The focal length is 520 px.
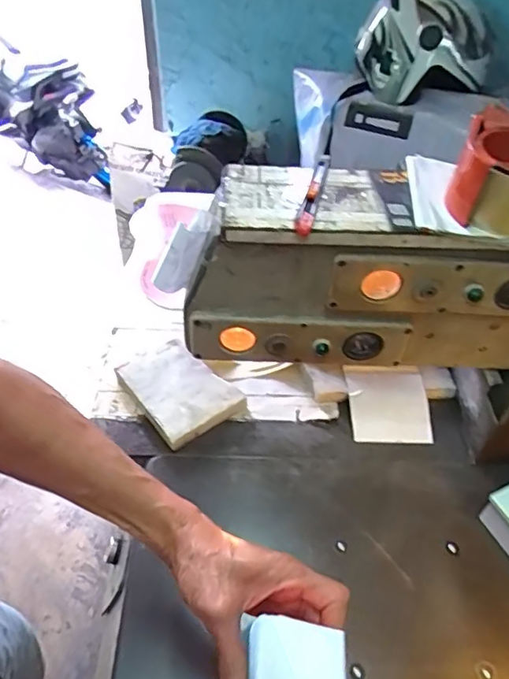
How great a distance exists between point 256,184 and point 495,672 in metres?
0.510

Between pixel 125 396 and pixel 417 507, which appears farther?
pixel 125 396

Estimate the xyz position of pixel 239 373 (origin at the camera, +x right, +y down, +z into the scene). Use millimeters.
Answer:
(-21, 48, 730)

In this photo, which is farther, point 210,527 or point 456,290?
point 456,290

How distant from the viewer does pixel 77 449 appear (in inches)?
16.09

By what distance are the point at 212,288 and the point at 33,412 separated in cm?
20.8

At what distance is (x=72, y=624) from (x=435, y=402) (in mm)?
1118

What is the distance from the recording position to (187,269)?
1.715 ft

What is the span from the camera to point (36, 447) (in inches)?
15.86

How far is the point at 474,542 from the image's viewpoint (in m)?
0.570

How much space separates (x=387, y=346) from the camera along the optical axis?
1.865 ft

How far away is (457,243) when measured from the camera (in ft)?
1.547

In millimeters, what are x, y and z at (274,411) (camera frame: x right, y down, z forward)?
(26, 94, 686)

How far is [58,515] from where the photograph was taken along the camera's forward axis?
1.518m

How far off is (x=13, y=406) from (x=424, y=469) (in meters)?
0.463

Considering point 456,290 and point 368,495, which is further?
point 368,495

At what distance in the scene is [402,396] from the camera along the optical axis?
2.285ft

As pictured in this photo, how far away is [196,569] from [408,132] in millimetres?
975

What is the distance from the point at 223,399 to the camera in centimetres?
66.9

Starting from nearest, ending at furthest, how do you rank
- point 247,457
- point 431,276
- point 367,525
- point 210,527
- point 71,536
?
point 210,527, point 431,276, point 367,525, point 247,457, point 71,536

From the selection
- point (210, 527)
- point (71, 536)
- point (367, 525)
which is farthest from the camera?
point (71, 536)

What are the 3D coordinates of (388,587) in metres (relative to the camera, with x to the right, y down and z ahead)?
(0.137, 0.254, 0.536)

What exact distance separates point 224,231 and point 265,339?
5.72 inches
